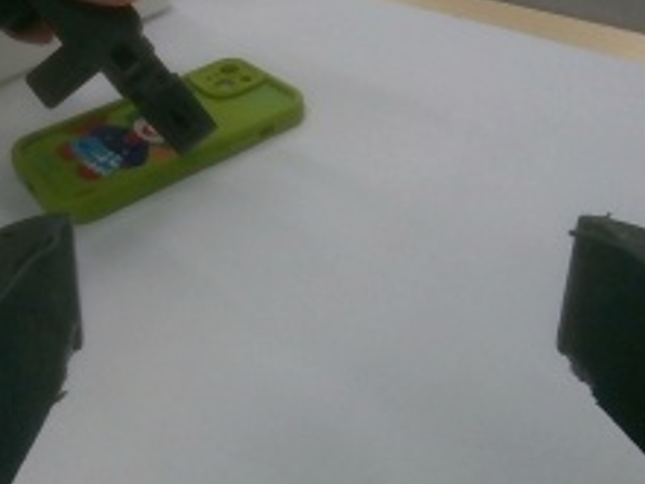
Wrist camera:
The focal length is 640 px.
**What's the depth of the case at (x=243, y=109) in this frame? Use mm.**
I'd estimate 346 millimeters.

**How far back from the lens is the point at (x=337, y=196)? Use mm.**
Somewhere near 310 millimeters.

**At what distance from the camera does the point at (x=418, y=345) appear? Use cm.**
I'd say 24.5 centimeters.

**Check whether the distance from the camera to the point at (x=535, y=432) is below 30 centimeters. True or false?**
true

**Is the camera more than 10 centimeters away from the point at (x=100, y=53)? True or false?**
true

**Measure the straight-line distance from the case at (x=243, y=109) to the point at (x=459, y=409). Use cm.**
Around 20.0 centimeters.

